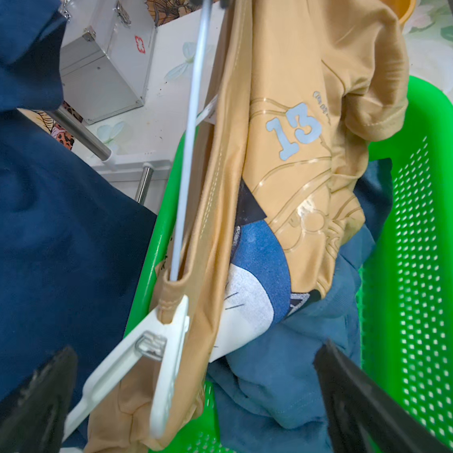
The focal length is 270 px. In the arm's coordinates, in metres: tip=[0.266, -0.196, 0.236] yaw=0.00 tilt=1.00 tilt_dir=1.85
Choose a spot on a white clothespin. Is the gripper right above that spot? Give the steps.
White clothespin: pixel (156, 353)
Going straight down, the gripper lands at: (280, 359)
Gap right in the image ≈ -0.033 m
Gap up in the image ≈ 0.004 m
Image right, in the arm's axes = (cos(yaw), sin(yaw)) = (cos(0.00), sin(0.00)) = (1.000, 0.000)
Image up, in the arm's axes = (-sin(yaw), cos(yaw)) = (0.000, 1.000)
Move = gap right × image right + gap up × image up = -0.033 × (1.000, 0.000) + 0.004 × (0.000, 1.000) = (-0.033, 0.004) m
Goal = tip + move = (0.266, -0.196) + (-0.033, 0.004) = (0.233, -0.192) m
Length of the move = √((-0.033)² + 0.004²) = 0.033 m
Lined up (within 0.02 m)? 0.033 ≥ 0.02, so no
